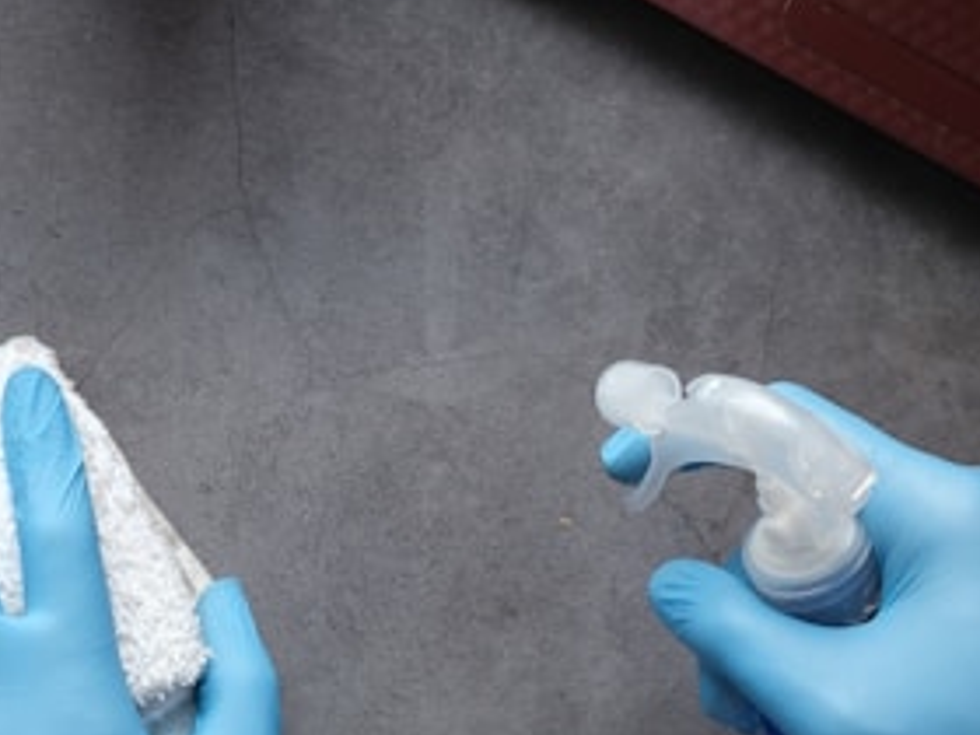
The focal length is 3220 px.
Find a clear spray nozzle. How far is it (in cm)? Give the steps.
Location: (761, 449)
Opposite edges: (610, 365), (866, 558)
Size in the image = √((866 − 610)² + (558 − 365)²) = 321 px
Actual size ≈ 7.4 cm
Distance from the camera = focal length × actual size ÷ size in the image = 3220 × 7.4 ÷ 321 = 74.2 cm
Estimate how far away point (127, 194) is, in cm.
84.8
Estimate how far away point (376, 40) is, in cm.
84.8
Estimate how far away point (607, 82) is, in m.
0.85
